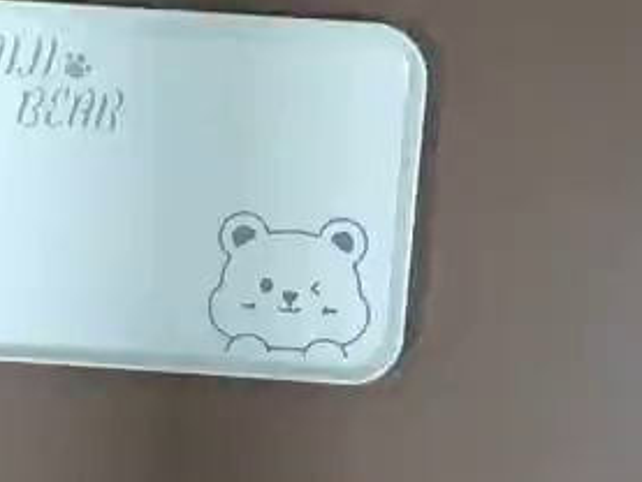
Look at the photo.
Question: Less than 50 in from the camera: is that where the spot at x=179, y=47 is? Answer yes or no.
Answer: Yes.

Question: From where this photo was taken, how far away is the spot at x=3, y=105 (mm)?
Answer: Measured from the camera, the spot at x=3, y=105 is 558 mm away.

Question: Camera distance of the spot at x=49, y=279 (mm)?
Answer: From the lens, the spot at x=49, y=279 is about 571 mm away.

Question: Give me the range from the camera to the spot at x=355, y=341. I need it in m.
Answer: From the lens, the spot at x=355, y=341 is about 0.575 m away.

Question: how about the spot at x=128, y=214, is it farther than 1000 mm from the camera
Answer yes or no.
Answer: No.

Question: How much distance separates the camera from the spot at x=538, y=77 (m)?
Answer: In this image, the depth of the spot at x=538, y=77 is roughly 0.559 m.

